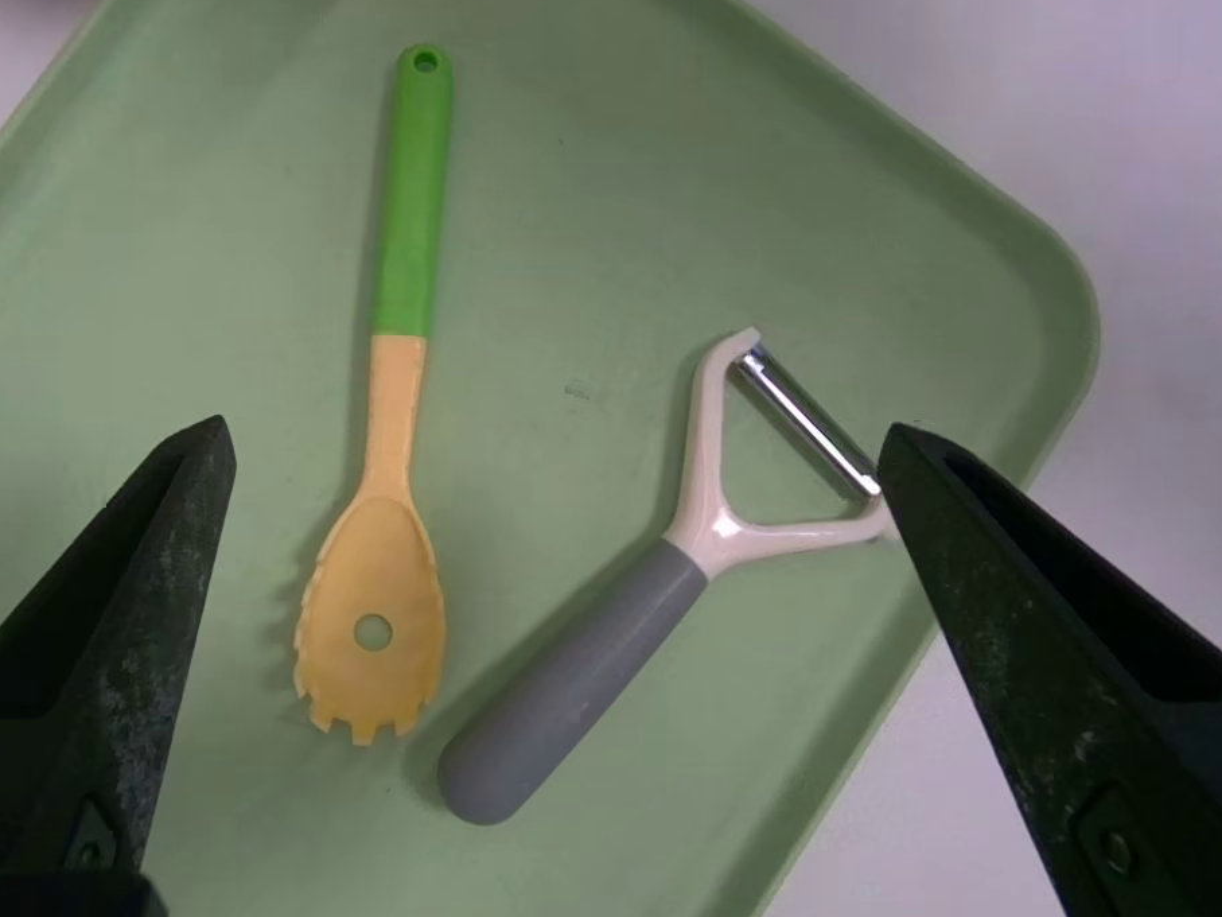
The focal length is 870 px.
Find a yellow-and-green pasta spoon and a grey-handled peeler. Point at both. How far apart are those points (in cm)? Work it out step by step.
Yellow-and-green pasta spoon: pixel (394, 434), depth ≈ 21.6 cm
Grey-handled peeler: pixel (634, 598), depth ≈ 21.6 cm
Offset in the image plane ≈ 7.2 cm
Depth offset = 21.6 - 21.6 = 0.0 cm
Distance = sqrt(offset in the image plane^2 + depth offset^2) = sqrt(7.2^2 + 0.0^2) = 7.2 cm
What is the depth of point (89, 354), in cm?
22.4
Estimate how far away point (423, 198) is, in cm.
21.9
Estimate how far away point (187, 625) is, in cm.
10.2
